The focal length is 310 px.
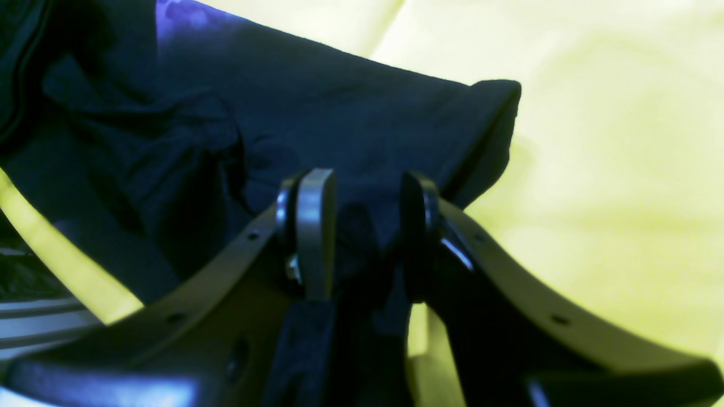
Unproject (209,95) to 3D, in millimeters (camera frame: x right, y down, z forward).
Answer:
(-94, -66, 189)

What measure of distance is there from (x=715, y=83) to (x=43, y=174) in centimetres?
40.9

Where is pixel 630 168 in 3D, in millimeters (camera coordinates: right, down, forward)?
(146, -19, 167)

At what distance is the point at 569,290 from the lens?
0.539 ft

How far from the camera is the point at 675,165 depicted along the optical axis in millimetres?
164

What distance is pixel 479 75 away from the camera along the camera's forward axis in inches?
7.32

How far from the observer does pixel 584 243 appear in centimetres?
16.6

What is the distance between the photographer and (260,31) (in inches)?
7.81

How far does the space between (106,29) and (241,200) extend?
161mm

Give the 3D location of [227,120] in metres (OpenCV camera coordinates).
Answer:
(-0.081, -0.050, 0.185)

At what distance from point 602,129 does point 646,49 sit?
5.3 cm

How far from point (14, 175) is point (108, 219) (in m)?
0.086

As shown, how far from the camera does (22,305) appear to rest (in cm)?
22.0

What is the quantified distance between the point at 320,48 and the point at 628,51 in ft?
0.585

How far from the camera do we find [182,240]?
0.570ft

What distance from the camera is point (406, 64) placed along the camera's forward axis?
193 millimetres

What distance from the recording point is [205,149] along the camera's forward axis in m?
0.180

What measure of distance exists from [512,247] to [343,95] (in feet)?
0.420
